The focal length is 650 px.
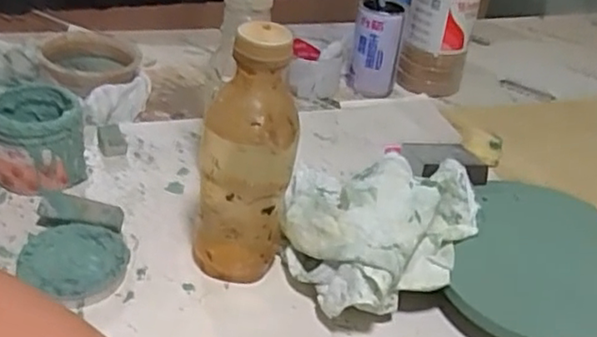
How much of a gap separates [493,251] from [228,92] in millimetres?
283

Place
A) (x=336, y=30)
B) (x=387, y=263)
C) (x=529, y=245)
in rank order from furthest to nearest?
(x=336, y=30), (x=529, y=245), (x=387, y=263)

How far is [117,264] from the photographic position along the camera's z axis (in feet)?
1.714

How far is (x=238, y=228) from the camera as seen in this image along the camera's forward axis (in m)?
0.499

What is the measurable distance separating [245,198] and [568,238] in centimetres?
28.9

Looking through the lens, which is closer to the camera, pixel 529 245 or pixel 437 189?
pixel 437 189

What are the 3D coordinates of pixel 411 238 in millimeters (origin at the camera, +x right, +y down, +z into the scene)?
(84, 52, 492)

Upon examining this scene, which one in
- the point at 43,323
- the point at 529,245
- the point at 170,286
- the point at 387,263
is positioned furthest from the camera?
the point at 529,245

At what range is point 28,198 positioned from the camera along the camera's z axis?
590mm

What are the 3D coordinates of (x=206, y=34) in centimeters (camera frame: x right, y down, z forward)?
(-14.4, -20.9, 100.9)

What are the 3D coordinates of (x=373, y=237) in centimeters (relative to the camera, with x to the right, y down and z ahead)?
(5.6, 5.2, 49.4)

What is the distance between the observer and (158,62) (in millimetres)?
916

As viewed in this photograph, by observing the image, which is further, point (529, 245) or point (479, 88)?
point (479, 88)

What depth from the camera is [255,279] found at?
536 millimetres

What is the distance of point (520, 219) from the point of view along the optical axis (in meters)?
0.597

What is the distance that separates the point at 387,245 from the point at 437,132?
1.055 feet

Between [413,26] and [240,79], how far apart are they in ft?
1.548

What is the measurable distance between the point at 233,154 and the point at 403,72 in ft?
1.687

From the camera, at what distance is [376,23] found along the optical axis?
33.04 inches

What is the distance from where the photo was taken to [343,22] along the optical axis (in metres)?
1.075

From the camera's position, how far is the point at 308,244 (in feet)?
1.698

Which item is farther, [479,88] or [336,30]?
[336,30]

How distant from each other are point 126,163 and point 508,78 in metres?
0.608
